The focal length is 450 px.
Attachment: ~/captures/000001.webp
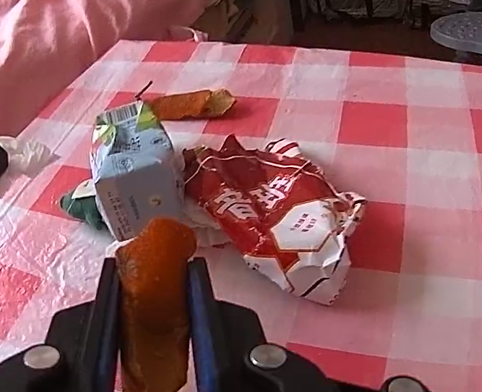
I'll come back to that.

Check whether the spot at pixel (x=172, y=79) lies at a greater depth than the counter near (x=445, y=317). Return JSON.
{"result": true}
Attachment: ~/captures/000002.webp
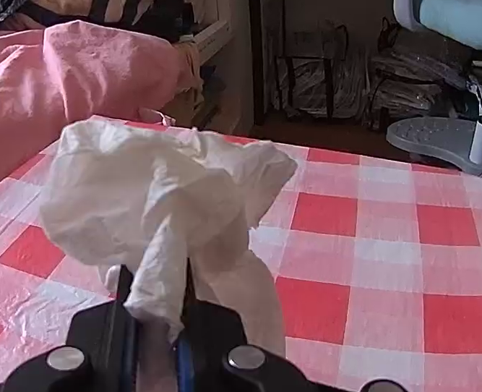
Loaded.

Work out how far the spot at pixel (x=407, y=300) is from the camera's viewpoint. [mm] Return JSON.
{"result_mm": 299}
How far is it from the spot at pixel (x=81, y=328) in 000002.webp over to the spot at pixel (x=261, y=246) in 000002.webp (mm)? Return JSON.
{"result_mm": 271}
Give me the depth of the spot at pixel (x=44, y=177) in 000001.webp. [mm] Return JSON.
{"result_mm": 354}
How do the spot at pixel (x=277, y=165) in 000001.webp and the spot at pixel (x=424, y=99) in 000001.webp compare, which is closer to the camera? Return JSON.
{"result": "spot at pixel (x=277, y=165) in 000001.webp"}
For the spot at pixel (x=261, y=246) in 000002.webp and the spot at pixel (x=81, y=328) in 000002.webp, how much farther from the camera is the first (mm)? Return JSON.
{"result_mm": 266}
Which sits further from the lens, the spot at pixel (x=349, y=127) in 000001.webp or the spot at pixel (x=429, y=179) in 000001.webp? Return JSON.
{"result": "spot at pixel (x=349, y=127) in 000001.webp"}
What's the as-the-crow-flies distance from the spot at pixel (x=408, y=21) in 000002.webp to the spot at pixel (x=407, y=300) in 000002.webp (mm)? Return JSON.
{"result_mm": 590}
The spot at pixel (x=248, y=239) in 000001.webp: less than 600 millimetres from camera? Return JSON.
{"result": true}
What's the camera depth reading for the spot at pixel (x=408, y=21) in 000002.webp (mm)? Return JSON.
{"result_mm": 714}
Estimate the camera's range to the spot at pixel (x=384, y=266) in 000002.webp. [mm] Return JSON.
{"result_mm": 330}
